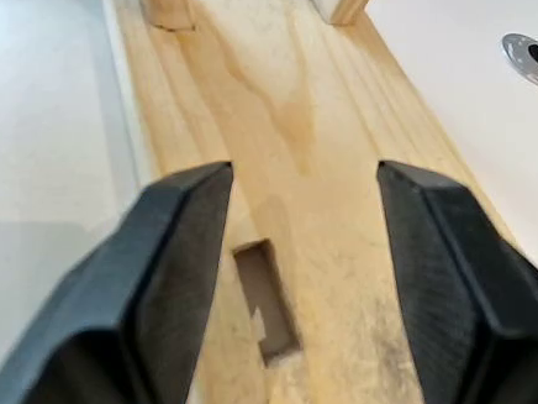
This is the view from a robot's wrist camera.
What is the true length of the oval mortise at (270, 320), not its size in pixels? Roughly is fine.

4 cm

For a 3 cm opening, is the oval mortise at (270, 320) narrow enough? (yes/no)

Yes

